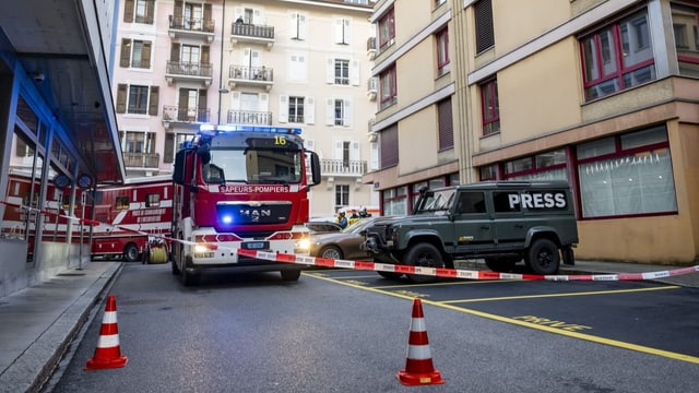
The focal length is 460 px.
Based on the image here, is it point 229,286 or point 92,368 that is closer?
point 92,368

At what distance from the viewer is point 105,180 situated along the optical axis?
21.1m

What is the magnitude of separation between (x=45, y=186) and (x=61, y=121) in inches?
79.7

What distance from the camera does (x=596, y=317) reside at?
618 cm

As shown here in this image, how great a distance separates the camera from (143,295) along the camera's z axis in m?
8.92

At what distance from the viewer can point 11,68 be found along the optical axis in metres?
7.11

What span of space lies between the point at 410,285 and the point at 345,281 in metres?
1.75

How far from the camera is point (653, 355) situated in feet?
14.2

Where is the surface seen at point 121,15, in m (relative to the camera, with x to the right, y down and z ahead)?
(-16.27, -12.92, 33.16)

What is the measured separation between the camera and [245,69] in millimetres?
34938

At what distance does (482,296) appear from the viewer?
812 centimetres

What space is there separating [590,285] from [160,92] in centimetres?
3117

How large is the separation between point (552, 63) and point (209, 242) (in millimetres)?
12656

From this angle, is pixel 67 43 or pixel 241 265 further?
pixel 241 265

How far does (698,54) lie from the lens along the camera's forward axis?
41.0 feet

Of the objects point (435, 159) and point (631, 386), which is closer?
point (631, 386)

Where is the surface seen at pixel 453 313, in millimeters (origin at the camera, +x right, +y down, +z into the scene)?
(1449, 1631, 6445)

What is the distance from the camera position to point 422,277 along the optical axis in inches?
393

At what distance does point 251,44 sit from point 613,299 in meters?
33.1

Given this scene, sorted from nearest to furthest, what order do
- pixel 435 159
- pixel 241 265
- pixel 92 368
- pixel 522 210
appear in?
pixel 92 368
pixel 241 265
pixel 522 210
pixel 435 159

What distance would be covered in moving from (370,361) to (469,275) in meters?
3.85

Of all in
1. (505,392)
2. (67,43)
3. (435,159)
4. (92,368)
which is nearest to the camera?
(505,392)

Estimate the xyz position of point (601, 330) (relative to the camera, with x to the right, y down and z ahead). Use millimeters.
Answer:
(2927, 1555, 5395)
